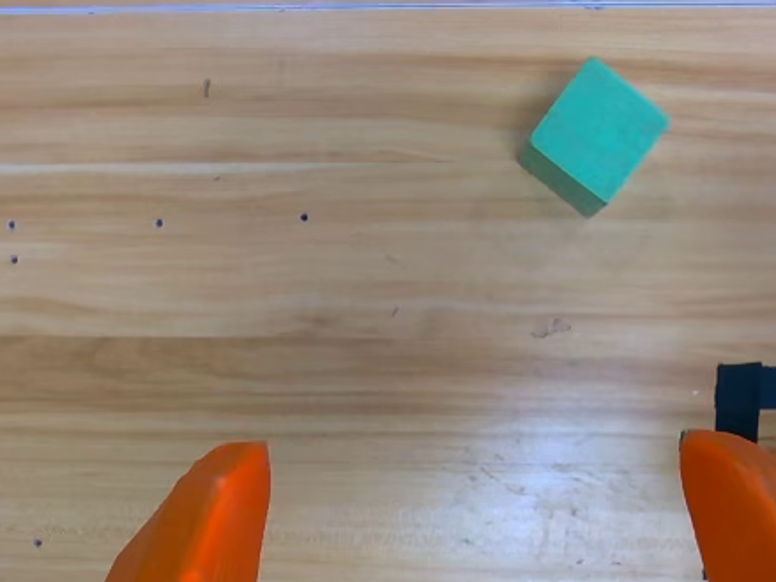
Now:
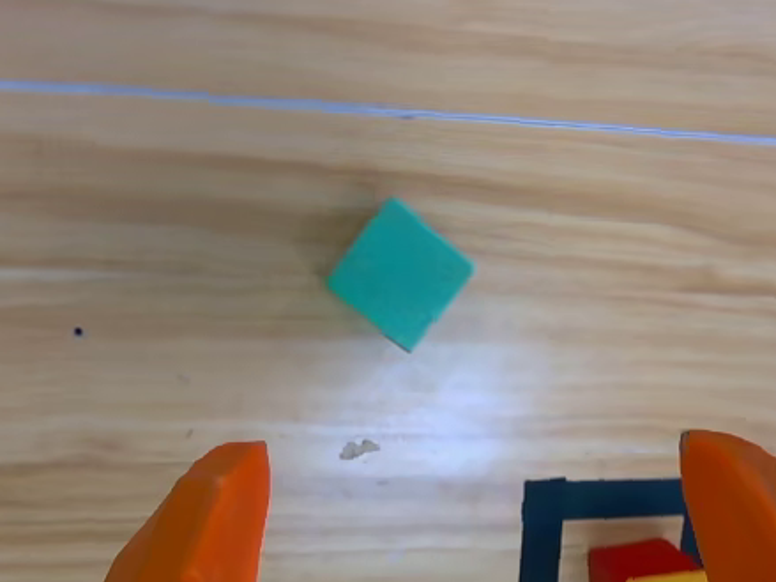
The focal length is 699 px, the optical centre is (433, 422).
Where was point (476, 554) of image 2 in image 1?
[667, 443]
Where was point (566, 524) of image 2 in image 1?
[763, 413]
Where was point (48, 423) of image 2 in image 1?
[275, 301]
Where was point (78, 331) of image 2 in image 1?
[304, 217]
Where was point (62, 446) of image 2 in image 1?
[285, 322]
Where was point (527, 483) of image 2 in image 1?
[720, 368]
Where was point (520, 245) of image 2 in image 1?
[709, 123]
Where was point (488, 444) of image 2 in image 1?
[679, 326]
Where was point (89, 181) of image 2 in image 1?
[320, 84]
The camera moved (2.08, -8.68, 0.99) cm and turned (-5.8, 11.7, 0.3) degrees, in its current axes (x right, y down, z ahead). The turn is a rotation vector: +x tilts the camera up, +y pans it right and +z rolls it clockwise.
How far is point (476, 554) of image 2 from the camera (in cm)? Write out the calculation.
In image 1: (667, 443)
Lens distortion: small
Without the rotation = (667, 443) rotated by (5.8, -11.7, -0.3) degrees = (517, 372)
Parallax in y = 372 - 554 = -182 px
Pixels from centre = 372 - 422 = -50 px
Depth = (focal length * move down - pixels from centre * move ahead) / parallax = (699 * (-8.68) - (-50) * 0.99) / (-182) = (-6067.32 - (-49.5)) / (-182) = -6017.82 / (-182) = 33.1 cm
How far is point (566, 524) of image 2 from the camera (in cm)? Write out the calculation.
In image 1: (763, 413)
Lens distortion: small
Without the rotation = (763, 413) rotated by (5.8, -11.7, -0.3) degrees = (603, 344)
Parallax in y = 344 - 524 = -180 px
Pixels from centre = 344 - 422 = -78 px
Depth = (focal length * move down - pixels from centre * move ahead) / parallax = (699 * (-8.68) - (-78) * 0.99) / (-180) = (-6067.32 - (-77.22)) / (-180) = -5990.1 / (-180) = 33.3 cm
